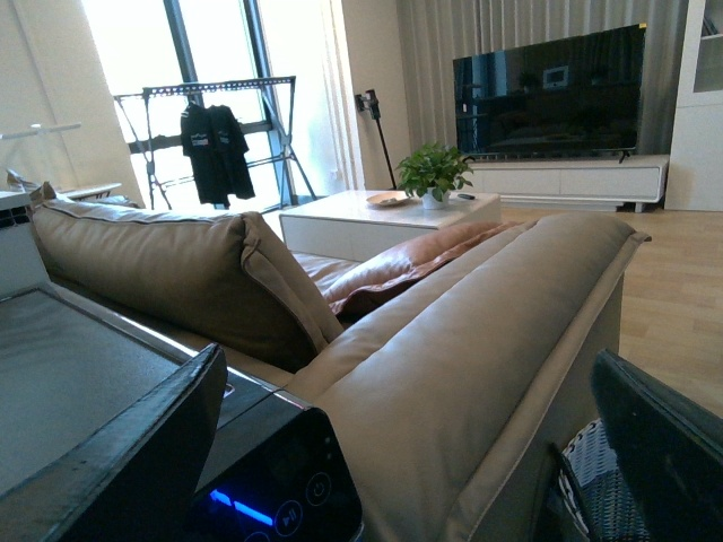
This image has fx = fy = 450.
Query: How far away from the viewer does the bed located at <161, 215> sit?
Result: Not visible
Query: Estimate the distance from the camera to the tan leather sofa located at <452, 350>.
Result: 55.9 centimetres
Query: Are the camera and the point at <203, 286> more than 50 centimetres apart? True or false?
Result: True
